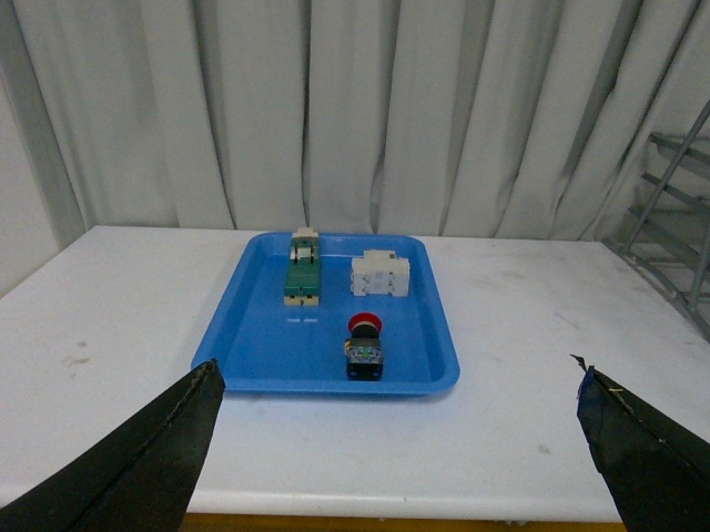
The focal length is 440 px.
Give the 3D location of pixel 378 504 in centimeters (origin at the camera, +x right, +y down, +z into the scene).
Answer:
(1.9, 18.3, 34.7)

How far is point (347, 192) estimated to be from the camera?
2.292ft

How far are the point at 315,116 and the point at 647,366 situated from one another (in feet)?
1.71

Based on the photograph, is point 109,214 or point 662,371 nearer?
point 662,371

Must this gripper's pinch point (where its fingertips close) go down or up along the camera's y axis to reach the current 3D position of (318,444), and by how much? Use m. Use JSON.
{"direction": "down", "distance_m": 0.130}

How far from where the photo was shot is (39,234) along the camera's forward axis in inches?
25.33

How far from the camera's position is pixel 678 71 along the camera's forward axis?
1.897 ft

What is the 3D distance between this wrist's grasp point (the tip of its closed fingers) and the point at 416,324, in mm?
448

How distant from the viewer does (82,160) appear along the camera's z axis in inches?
26.55

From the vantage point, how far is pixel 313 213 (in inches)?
28.38

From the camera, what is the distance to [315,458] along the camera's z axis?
37.7cm

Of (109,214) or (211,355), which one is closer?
(211,355)

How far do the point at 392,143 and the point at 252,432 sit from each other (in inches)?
17.37

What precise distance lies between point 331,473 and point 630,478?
0.32 meters

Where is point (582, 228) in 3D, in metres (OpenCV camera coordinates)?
(0.382, -0.073, 0.735)

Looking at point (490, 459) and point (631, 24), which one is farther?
point (631, 24)

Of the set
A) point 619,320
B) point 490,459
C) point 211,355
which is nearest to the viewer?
point 490,459

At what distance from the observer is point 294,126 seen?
2.087ft

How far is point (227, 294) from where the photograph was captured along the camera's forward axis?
530 mm

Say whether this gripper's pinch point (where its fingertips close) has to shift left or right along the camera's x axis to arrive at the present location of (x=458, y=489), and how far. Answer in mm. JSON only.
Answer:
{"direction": "right", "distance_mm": 75}

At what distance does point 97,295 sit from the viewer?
576 mm

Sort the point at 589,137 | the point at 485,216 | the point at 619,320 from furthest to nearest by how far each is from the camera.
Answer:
the point at 485,216 > the point at 589,137 > the point at 619,320

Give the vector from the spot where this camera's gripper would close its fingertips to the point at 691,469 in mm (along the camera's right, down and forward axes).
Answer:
(45, 10, -31)

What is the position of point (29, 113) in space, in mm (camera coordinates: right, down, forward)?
(-453, -222, 611)

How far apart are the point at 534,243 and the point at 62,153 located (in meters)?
0.76

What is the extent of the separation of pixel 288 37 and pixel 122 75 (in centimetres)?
23.7

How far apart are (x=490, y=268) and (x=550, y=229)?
155mm
